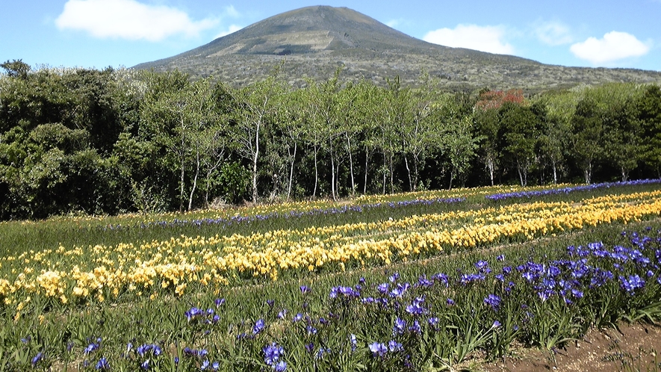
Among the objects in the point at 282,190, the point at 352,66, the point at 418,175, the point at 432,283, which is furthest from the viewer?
the point at 352,66

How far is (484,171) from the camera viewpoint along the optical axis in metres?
28.6

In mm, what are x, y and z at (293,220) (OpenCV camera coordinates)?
(-1108, 1051, 12180)

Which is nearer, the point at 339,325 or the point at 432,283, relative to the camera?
the point at 339,325

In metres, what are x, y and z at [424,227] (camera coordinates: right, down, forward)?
(2.46, 1.08, 10.53)

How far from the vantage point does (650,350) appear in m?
3.86

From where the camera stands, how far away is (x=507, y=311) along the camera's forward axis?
376 cm

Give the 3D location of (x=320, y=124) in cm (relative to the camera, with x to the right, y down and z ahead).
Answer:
(-49, -312, 2041)

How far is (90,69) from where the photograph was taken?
19422mm

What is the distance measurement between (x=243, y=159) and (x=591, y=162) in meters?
21.6

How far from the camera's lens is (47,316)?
4.72 metres

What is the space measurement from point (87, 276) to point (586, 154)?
25984 millimetres

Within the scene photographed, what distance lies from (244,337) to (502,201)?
45.2ft

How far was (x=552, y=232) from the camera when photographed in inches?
360

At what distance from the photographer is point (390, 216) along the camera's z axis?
12875 mm

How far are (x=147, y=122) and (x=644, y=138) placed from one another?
2800 centimetres

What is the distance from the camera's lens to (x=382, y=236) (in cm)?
946

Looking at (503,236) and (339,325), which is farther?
(503,236)

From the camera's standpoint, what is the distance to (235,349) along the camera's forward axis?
3270 mm

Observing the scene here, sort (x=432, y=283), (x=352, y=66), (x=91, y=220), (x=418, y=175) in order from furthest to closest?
1. (x=352, y=66)
2. (x=418, y=175)
3. (x=91, y=220)
4. (x=432, y=283)

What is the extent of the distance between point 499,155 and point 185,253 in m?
23.1

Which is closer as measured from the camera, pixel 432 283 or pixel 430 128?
pixel 432 283

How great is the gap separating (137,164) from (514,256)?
694 inches
